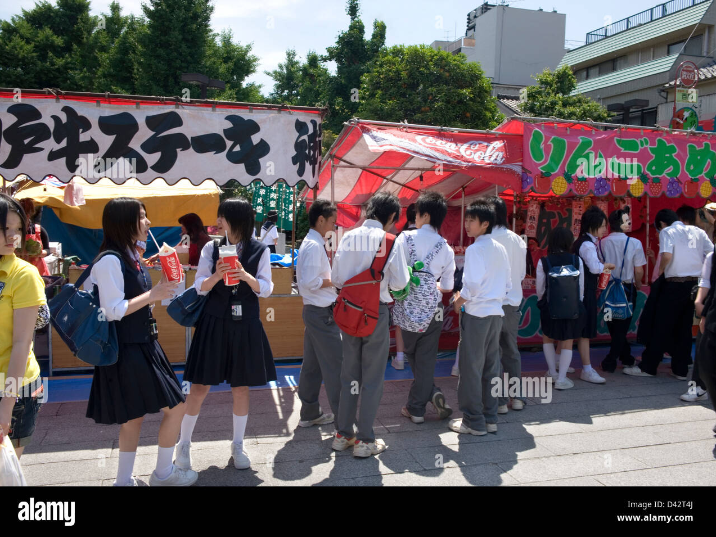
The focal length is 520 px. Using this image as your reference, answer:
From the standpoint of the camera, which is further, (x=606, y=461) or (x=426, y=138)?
(x=426, y=138)

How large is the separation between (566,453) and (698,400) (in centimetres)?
216

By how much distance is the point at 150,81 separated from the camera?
53.7ft

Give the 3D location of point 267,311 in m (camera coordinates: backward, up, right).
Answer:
(-6.10, -0.51, -1.07)

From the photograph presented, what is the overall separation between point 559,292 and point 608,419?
127cm

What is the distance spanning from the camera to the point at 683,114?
944 cm

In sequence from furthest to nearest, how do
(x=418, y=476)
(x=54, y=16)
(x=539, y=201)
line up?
(x=54, y=16), (x=539, y=201), (x=418, y=476)

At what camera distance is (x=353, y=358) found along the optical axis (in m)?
3.74

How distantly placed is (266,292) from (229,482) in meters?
1.27

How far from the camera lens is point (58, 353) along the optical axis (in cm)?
563

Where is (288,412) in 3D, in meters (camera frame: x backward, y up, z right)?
(-4.71, -1.31, -0.63)

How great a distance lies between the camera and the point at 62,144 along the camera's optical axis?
15.9 ft

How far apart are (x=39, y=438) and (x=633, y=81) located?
26350mm

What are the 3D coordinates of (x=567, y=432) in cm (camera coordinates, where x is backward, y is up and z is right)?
(-432, -137, 175)

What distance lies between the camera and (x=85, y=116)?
4878mm

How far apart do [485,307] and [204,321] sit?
2147 millimetres

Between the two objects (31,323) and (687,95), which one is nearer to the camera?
(31,323)

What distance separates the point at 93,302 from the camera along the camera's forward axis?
268 centimetres

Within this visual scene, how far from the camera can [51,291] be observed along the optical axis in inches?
220

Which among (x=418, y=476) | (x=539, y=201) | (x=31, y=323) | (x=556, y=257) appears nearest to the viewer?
(x=31, y=323)

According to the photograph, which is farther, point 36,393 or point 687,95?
point 687,95

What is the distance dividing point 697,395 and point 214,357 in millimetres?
4716

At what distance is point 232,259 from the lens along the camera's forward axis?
3.03 metres
